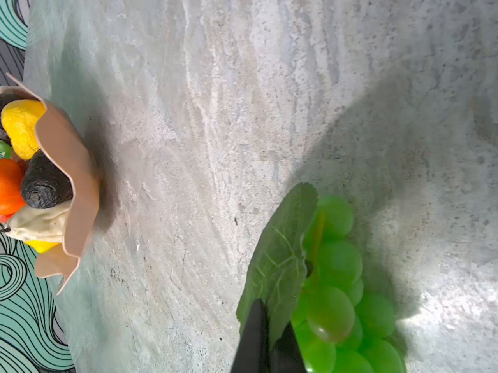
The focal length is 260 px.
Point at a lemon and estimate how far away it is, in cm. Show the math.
Pixel: (20, 112)
Edges: (16, 154), (25, 99)
Span in pixels = sqrt((25 - 16)^2 + (154 - 99)^2) = 56 px
True span ≈ 5.9 cm
Depth = focal length * true span / span in pixels = 260 * 5.9 / 56 = 27.4 cm
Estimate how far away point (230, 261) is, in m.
0.21
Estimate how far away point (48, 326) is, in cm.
67.9
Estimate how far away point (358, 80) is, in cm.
12.7
